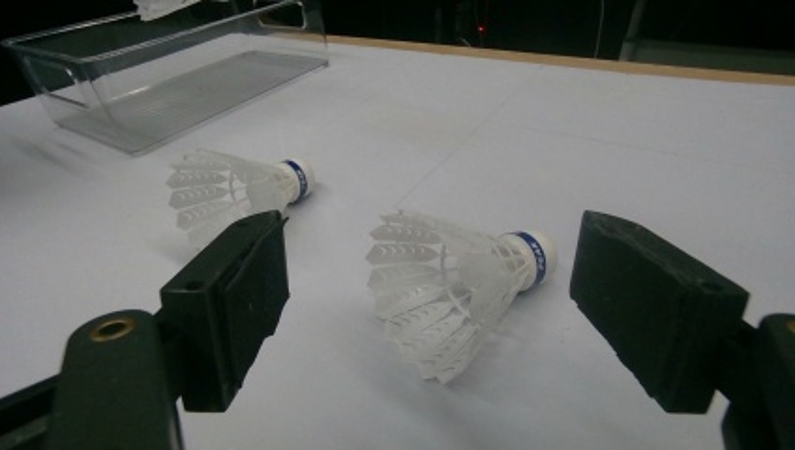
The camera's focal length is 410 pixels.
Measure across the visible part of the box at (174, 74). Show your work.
Physical span ≈ 27.2 cm
Endpoints: (44, 103), (324, 41)
Span in pixels = √((324 − 44)² + (103 − 41)²) = 287 px
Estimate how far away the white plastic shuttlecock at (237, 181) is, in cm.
22.5
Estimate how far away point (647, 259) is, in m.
0.074
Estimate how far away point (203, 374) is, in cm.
6.7
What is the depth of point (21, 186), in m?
0.303
